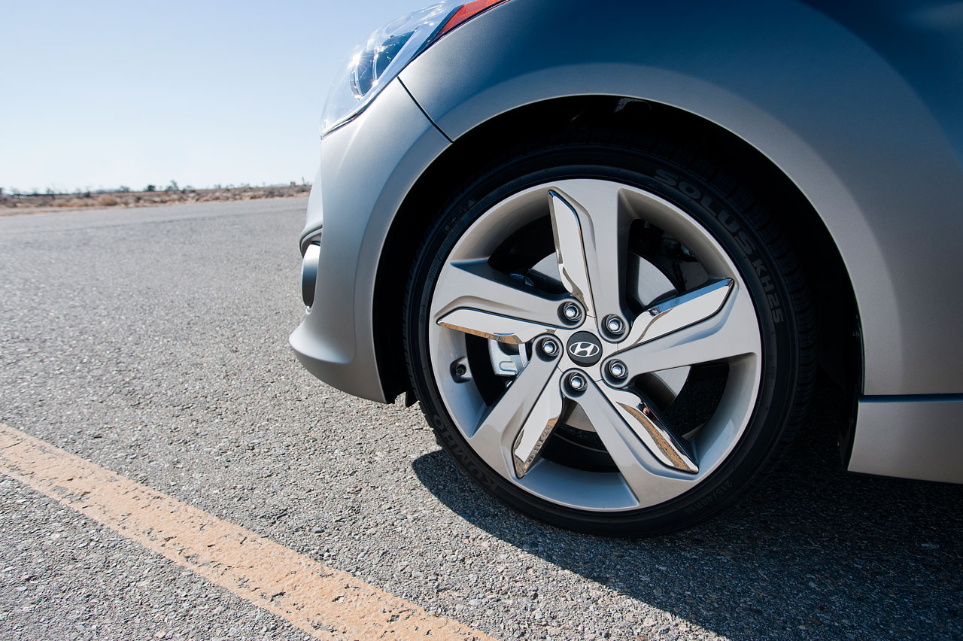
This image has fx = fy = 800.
The z-distance from the camera to point (779, 260) is 3.6 feet.
The distance from the fog light housing located at (310, 272) to the black tire located at (730, 233) is 2.3 feet.
In camera coordinates, the black tire has a depth of 3.7 feet.
The actual distance between the wheel spoke located at (700, 338) and the front bumper located at (359, 233) is close to 1.8 feet.
Judging by eye, the wheel spoke located at (700, 338) is 3.8 feet from the camera.
Relative to the car front wheel located at (609, 336), the fog light housing located at (310, 272) is further back by 0.7 feet.
Looking through the camera, the wheel arch is about 3.9 feet away.
